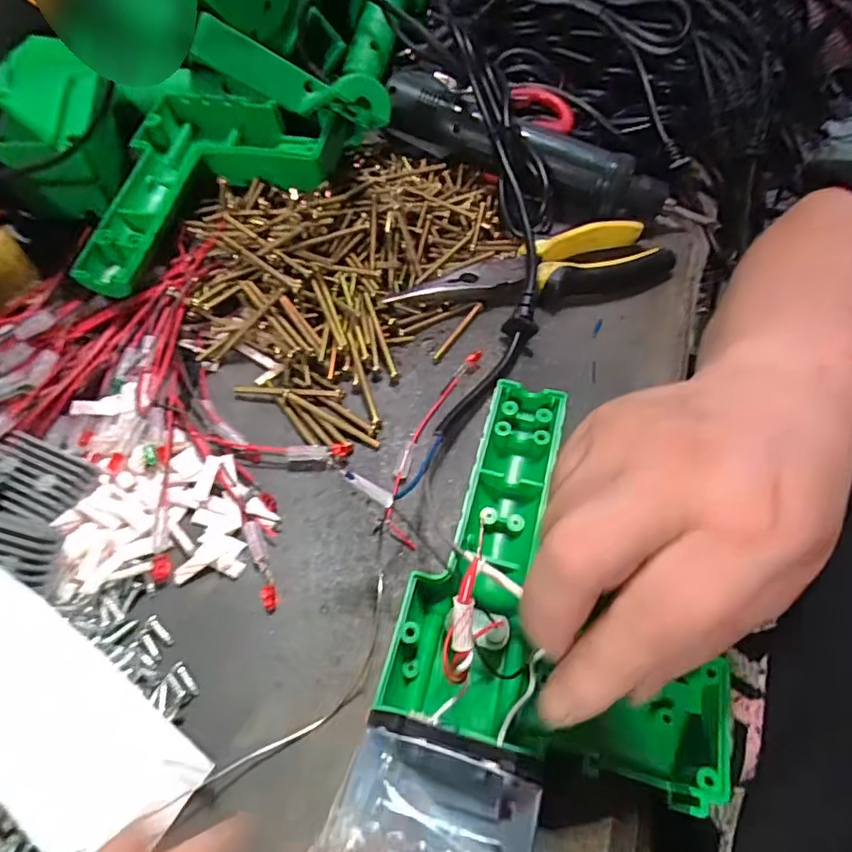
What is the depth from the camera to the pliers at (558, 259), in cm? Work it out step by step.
Opposite edges: (383, 303), (668, 250)
Actual span parallel to the image plane ≈ 18.2 cm
Span in the image = √((668 − 383)² + (303 − 250)²) = 290 px
Focal length ≈ 550 px
Depth = focal length × actual span / span in the image = 550 × 18.2 / 290 = 34.5 cm
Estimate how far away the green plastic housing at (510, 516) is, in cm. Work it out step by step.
Opposite edges: (565, 394), (466, 752)
Actual span parallel to the image plane ≈ 15.4 cm
Span in the image = √((565 − 466)² + (752 − 394)²) = 371 px
Depth = focal length × actual span / span in the image = 550 × 15.4 / 371 = 22.8 cm
